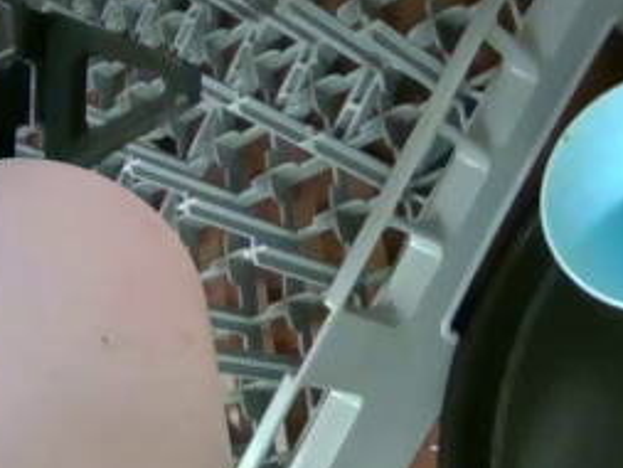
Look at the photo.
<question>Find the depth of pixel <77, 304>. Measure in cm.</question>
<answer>9 centimetres</answer>
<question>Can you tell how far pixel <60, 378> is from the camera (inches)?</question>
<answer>3 inches</answer>
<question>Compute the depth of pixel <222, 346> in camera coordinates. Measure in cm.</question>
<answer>44 centimetres</answer>
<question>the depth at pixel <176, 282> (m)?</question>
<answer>0.12 metres</answer>
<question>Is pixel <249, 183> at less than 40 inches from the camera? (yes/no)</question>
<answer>yes</answer>
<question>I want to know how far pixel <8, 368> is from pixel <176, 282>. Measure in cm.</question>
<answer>4 centimetres</answer>
